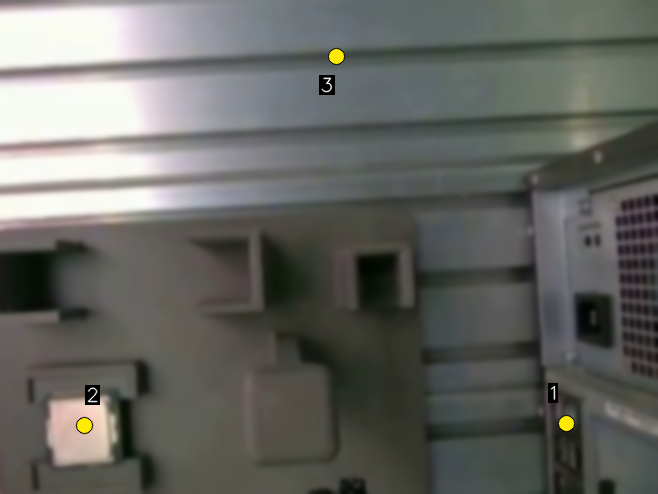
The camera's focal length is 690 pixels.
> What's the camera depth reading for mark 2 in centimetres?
33.1 cm.
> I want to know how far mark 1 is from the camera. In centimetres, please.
33.3 cm.
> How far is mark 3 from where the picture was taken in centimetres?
36.5 cm.
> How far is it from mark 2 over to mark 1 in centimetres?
23.3 cm.
